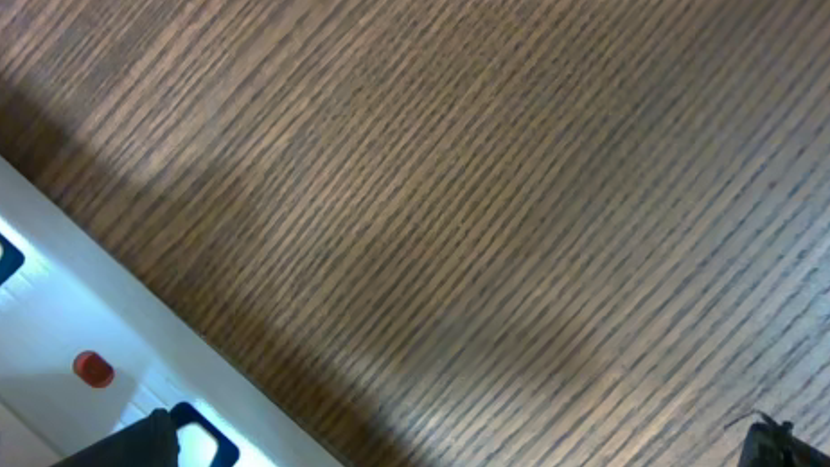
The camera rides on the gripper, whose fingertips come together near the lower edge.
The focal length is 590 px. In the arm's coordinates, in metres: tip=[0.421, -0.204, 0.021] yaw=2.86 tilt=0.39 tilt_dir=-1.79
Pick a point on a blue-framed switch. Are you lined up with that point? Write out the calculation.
Blue-framed switch: pixel (198, 451)
Spot straight below the gripper: (462, 392)
Offset right in the image ≈ -0.048 m
Offset up in the image ≈ -0.006 m
Image right, in the arm's axes = (cos(yaw), sin(yaw)) = (cos(2.86), sin(2.86)) = (-0.961, 0.278)
Image up, in the arm's axes = (-sin(yaw), cos(yaw)) = (-0.278, -0.961)
Move = offset right · image right + offset up · image up = -0.048 · (-0.961, 0.278) + (-0.006) · (-0.278, -0.961) = (0.048, -0.008) m
New position = tip + move = (0.421, -0.204) + (0.048, -0.008) = (0.469, -0.212) m
Length of the move = √(0.048² + (-0.008)²) = 0.049 m
Lined up (within 0.02 m)? 0.049 ≥ 0.02, so no
